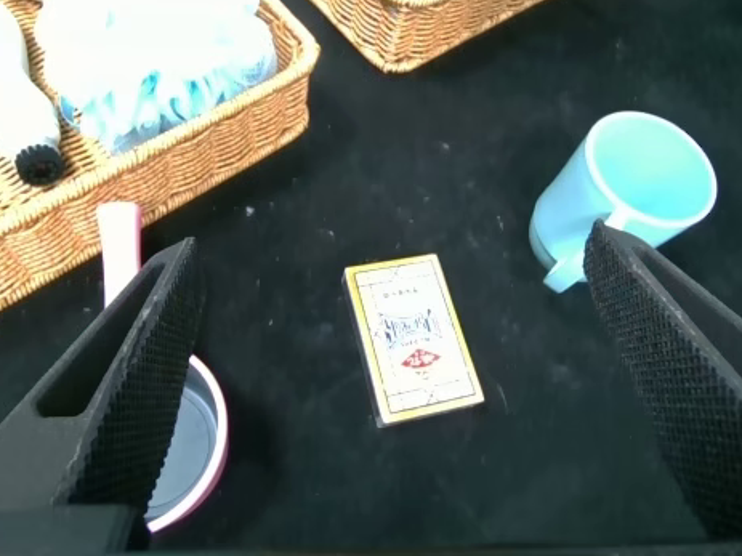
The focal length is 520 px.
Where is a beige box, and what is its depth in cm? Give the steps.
Position in the image: (411, 337)
Opposite edges: (396, 260), (432, 415)
Size in the image = √((432 - 396)² + (415 - 260)²) = 159 px
Real size ≈ 9.7 cm
Depth = focal length × real size / size in the image = 520 × 9.7 / 159 = 31.7 cm
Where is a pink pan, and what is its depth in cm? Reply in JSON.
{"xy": [189, 460], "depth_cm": 27.9}
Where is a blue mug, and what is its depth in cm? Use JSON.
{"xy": [635, 180], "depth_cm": 33.4}
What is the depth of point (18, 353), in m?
0.291
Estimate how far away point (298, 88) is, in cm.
34.4
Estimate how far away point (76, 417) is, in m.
0.072
